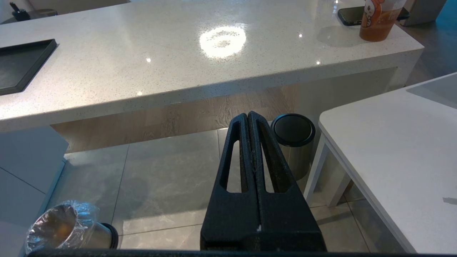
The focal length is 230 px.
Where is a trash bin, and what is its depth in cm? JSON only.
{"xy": [292, 127], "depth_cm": 106.2}
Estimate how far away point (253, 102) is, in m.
1.607
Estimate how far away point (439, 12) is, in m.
1.958
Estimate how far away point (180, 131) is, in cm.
150.5
